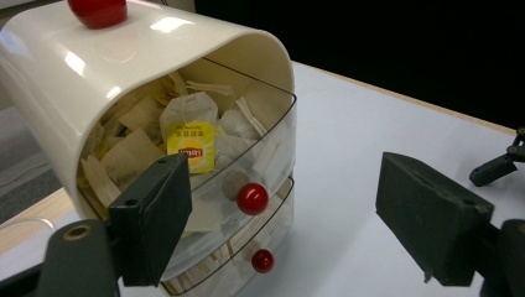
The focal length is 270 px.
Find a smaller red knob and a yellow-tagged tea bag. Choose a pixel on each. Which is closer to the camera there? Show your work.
Smaller red knob: pixel (263, 261), depth ≈ 19.9 cm
Yellow-tagged tea bag: pixel (190, 145), depth ≈ 17.3 cm
Depths: 17.3 < 19.9
Answer: yellow-tagged tea bag
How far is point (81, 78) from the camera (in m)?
0.106
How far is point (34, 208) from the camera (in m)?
0.355
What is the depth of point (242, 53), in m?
0.166
